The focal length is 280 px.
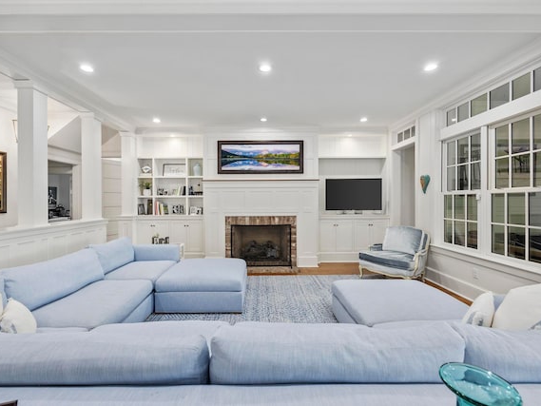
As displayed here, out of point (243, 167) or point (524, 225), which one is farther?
point (243, 167)

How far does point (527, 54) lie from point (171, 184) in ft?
18.0

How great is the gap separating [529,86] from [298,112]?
269 cm

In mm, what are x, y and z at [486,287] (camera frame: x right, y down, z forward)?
(2444, 961, 3266)

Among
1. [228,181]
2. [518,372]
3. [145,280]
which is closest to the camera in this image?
[518,372]

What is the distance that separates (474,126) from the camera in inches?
134

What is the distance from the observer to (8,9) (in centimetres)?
194

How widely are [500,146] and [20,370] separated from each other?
4.22 metres

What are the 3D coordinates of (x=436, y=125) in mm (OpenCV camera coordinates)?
(2381, -1121, 4104)

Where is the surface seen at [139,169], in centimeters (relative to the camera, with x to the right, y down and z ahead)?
(-268, -68, 559)

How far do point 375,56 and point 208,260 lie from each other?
10.0 feet

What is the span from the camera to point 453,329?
109cm

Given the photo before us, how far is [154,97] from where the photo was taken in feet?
12.4

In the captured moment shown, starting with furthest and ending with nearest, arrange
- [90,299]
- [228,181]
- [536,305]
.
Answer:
[228,181]
[90,299]
[536,305]

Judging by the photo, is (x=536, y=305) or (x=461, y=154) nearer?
(x=536, y=305)

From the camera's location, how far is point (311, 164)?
5317 millimetres

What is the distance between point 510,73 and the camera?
9.74ft

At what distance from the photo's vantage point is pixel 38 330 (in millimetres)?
1688

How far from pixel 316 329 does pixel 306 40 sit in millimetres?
2368

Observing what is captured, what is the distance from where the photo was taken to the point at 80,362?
93cm

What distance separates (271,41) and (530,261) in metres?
3.24

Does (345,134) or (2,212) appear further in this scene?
(345,134)

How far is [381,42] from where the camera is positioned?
8.27 ft
